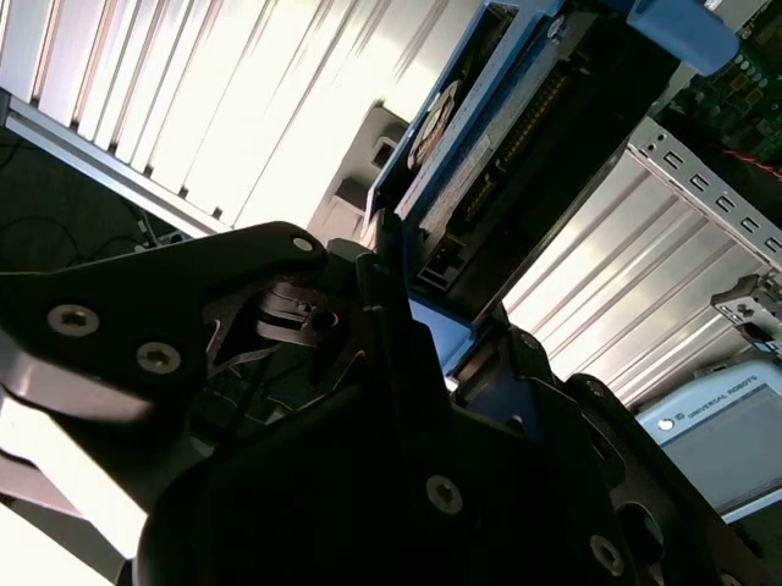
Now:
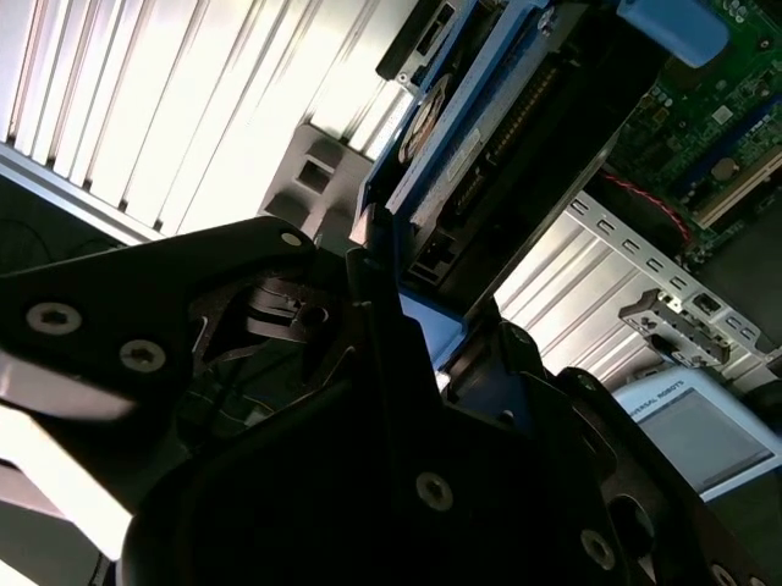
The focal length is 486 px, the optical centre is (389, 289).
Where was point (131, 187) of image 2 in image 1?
[192, 174]
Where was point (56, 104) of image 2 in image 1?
[123, 88]
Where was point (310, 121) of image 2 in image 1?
[383, 105]
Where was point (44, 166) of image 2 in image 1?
[106, 151]
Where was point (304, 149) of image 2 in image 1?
[377, 132]
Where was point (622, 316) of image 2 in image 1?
[715, 303]
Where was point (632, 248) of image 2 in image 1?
[750, 226]
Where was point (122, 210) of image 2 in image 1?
[183, 197]
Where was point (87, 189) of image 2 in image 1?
[148, 176]
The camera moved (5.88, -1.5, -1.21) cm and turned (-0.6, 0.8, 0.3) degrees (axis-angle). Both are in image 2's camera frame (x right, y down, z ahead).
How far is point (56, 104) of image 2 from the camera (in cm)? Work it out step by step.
Match in image 1: (123, 88)
Lens distortion: small
Without the rotation = (123, 88) rotated by (0.6, -0.8, -0.3) degrees = (112, 82)
Parallax in x = 112 - 56 = 56 px
Pixels from centre = 112 - 389 = -277 px
Depth = (focal length · move right - pixels from centre · move ahead) / parallax = (486 · 5.88 - (-277) · (-1.21)) / 56 = (2857.68 - 335.17) / 56 = 2522.51 / 56 = 45.0 cm
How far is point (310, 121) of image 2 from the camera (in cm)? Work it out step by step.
Match in image 1: (383, 105)
Lens distortion: small
Without the rotation = (383, 105) rotated by (0.6, -0.8, -0.3) degrees = (375, 99)
Parallax in x = 375 - 310 = 65 px
Pixels from centre = 375 - 389 = -14 px
Depth = (focal length · move right - pixels from centre · move ahead) / parallax = (486 · 5.88 - (-14) · (-1.21)) / 65 = (2857.68 - 16.94) / 65 = 2840.74 / 65 = 43.7 cm
